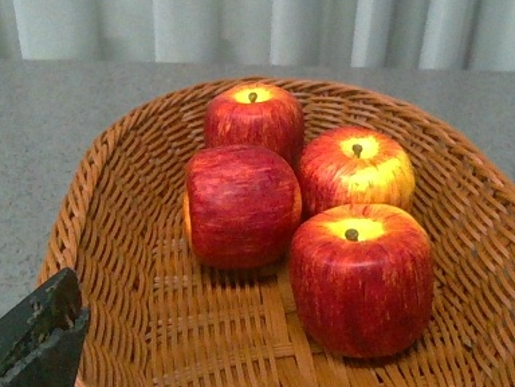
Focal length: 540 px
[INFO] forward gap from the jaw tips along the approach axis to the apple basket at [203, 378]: 8.6 cm
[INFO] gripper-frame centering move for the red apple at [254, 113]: 0.4 cm to the left and 7.5 cm down
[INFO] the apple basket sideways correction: 2.9 cm to the left
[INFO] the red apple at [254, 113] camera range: 34.1 cm
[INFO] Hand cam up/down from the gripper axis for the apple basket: down
